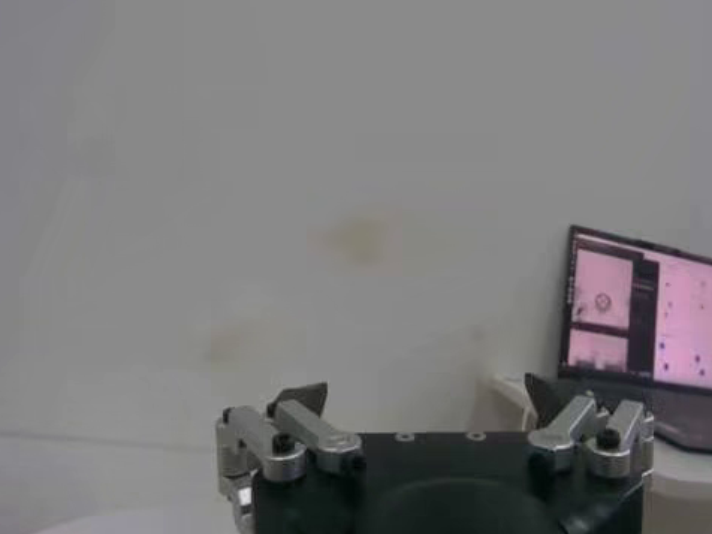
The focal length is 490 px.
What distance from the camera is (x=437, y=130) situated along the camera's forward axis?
0.75 m

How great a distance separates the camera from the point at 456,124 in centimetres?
76.0

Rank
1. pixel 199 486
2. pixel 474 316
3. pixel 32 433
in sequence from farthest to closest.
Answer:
pixel 474 316, pixel 32 433, pixel 199 486

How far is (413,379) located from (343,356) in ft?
0.38

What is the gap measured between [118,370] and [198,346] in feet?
0.33

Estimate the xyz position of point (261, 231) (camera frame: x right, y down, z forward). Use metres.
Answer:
(-0.130, -0.050, 0.705)

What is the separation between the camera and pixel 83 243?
66.8 cm

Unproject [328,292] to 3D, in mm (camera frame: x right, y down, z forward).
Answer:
(-38, 37, 724)

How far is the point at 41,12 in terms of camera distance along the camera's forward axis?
658 mm

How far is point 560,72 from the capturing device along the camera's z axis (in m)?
0.80

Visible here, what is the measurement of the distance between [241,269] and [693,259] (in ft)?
2.59

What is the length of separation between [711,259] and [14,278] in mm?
1110

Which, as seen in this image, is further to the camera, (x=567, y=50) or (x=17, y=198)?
(x=567, y=50)

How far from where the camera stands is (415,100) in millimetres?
746

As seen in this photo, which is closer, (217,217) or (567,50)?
(217,217)

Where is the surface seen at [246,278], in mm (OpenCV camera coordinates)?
(-150, 17, 702)

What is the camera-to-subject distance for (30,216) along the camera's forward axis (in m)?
0.67

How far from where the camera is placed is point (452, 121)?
758 mm

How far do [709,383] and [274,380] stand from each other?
2.433 feet

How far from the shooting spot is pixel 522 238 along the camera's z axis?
78.5 centimetres

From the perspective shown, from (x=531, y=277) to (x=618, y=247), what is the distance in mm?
177

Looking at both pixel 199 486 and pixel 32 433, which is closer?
pixel 199 486

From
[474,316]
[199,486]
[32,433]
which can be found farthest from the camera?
[474,316]
